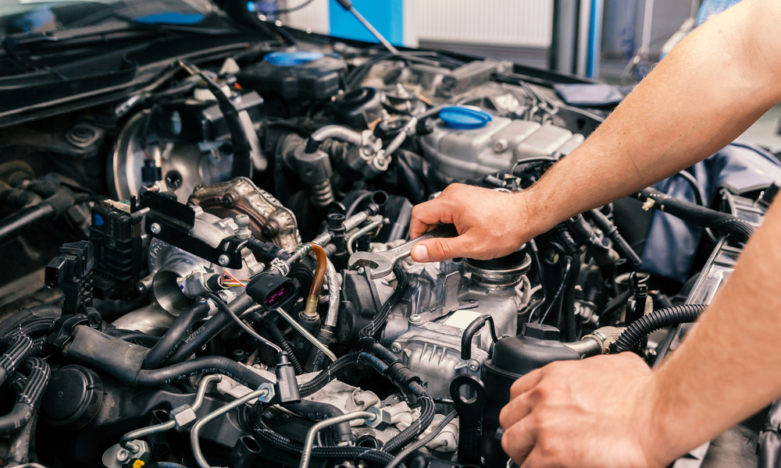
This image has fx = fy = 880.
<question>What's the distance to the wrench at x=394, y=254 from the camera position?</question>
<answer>93.3 centimeters.</answer>
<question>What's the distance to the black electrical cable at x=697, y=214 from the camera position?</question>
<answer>101.0 centimeters.</answer>
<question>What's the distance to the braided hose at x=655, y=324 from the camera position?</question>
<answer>80.3 centimeters.</answer>
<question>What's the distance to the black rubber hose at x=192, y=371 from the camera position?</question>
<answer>79.0 centimeters.</answer>
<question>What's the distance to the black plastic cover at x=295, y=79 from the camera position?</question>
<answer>127.7 centimeters.</answer>
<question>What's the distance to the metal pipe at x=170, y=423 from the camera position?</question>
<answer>74.7 centimeters.</answer>
